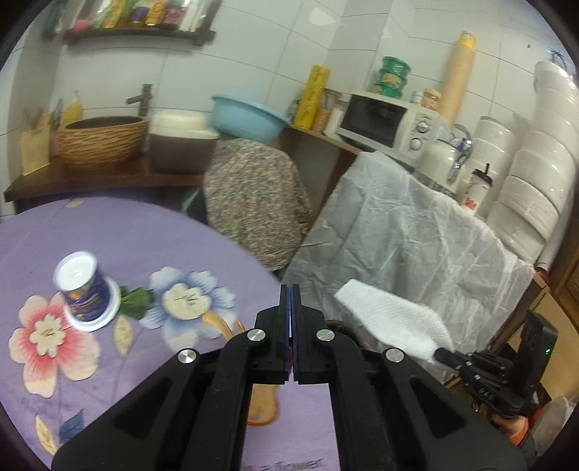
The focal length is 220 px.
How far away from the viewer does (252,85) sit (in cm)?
98.2

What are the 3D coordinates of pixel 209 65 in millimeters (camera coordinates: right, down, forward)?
(-387, -817, 795)

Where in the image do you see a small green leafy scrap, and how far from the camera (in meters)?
(136, 301), 0.230 meters

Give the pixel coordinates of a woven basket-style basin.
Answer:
[101,141]

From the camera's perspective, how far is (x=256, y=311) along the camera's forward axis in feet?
0.982

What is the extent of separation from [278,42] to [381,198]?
3.309 ft

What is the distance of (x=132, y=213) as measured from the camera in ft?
1.255

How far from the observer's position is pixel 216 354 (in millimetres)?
72

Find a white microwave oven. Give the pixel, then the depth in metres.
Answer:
[387, 123], 0.755 metres

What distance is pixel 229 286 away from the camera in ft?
1.057

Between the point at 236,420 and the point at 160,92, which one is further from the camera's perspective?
the point at 160,92

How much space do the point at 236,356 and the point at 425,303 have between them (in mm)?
652

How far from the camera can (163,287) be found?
274 millimetres

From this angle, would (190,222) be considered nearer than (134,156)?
Yes

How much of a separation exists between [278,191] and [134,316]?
0.719 meters

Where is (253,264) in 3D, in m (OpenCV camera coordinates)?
(-0.063, 0.052, 0.382)

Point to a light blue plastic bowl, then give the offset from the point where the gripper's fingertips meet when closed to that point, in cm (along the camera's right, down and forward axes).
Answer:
[250,116], offset (-14.2, -45.9, 58.6)

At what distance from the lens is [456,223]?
1.676ft

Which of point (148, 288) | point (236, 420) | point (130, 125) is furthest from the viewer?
point (130, 125)

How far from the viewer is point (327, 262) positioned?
85.1 cm

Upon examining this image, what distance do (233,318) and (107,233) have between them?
0.286m
